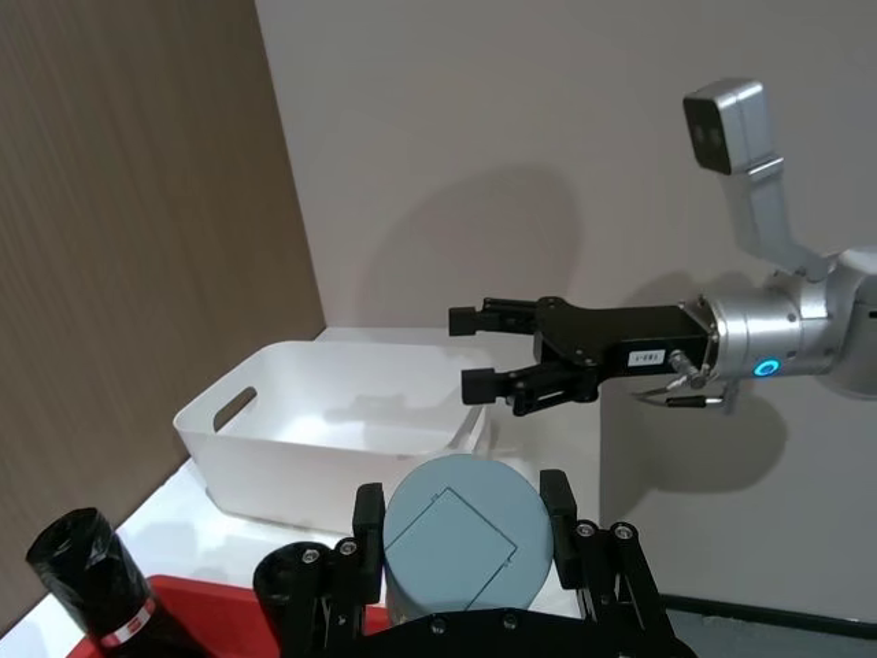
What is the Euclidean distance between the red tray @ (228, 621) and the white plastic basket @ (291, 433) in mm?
about 297 millimeters

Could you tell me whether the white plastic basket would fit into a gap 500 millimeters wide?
yes

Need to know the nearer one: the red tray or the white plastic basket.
the red tray

